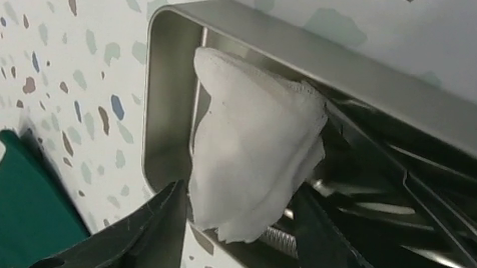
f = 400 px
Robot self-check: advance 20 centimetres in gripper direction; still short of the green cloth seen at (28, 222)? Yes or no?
no
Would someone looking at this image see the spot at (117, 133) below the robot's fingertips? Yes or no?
no
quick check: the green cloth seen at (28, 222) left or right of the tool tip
left
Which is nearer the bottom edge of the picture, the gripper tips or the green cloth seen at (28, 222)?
the green cloth seen at (28, 222)
